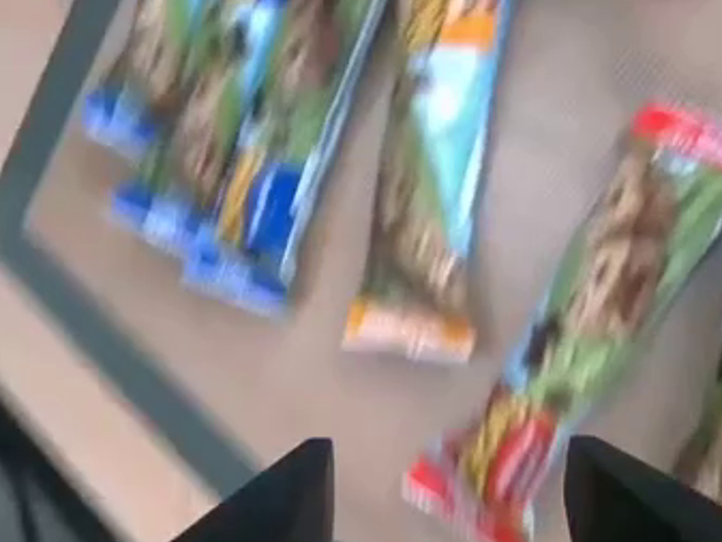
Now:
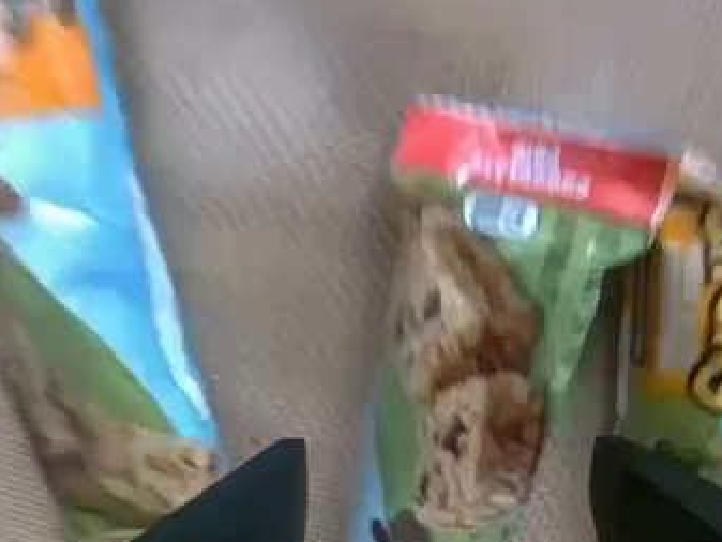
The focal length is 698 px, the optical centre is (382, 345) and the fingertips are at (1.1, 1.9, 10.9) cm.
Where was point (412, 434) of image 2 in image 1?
[576, 267]
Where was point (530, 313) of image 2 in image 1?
[669, 213]
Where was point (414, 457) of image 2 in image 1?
[572, 281]
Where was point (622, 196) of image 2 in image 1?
out of view
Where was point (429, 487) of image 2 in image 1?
[574, 301]
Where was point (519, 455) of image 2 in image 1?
[635, 299]
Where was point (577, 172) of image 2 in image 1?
out of view
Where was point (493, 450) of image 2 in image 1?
[619, 290]
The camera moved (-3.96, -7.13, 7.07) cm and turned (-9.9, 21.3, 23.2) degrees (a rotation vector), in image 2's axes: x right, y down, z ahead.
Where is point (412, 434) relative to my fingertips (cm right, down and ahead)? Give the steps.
In image 1: (576, 267)
Lens distortion: small
With the camera's turn undone = (576, 267) rotated by (9.9, -21.3, -23.2) degrees = (248, 127)
Shift in y = 127 - 434 = -307 px
Pixels from centre = 127 - 345 = -218 px
Depth = (focal length * move down - pixels from centre * move ahead) / shift = (698 * (-7.13) - (-218) * 7.07) / (-307) = (-4976.74 - (-1541.26)) / (-307) = -3435.48 / (-307) = 11.2 cm
Right of the camera = (x - centre x) * depth / focal length = (412 - 382) * 11.2 / 698 = 0.5 cm
Down from the camera = (y - centre y) * depth / focal length = (434 - 345) * 11.2 / 698 = 1.4 cm
Offset = (right, down, depth) - fingertips = (0.5, 1.4, 11.2) - (1.1, 1.9, 10.9) = (-0.6, -0.5, 0.3) cm
Is that point where the fingertips would close? yes
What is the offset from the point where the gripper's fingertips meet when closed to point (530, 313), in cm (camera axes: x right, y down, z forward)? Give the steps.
In image 1: (669, 213)
Lens distortion: small
With the camera's turn undone = (669, 213) rotated by (9.9, -21.3, -23.2) degrees = (312, 45)
Shift in y = 45 - 313 = -268 px
Pixels from centre = 45 - 345 = -300 px
Depth = (focal length * move down - pixels from centre * move ahead) / shift = (698 * (-7.13) - (-300) * 7.07) / (-268) = (-4976.74 - (-2121)) / (-268) = -2855.74 / (-268) = 10.7 cm
Right of the camera = (x - centre x) * depth / focal length = (530 - 382) * 10.7 / 698 = 2.3 cm
Down from the camera = (y - centre y) * depth / focal length = (313 - 345) * 10.7 / 698 = -0.5 cm
Offset = (right, down, depth) - fingertips = (2.3, -0.5, 10.7) - (1.1, 1.9, 10.9) = (1.2, -2.4, -0.2) cm
Is that point where the fingertips would close? no
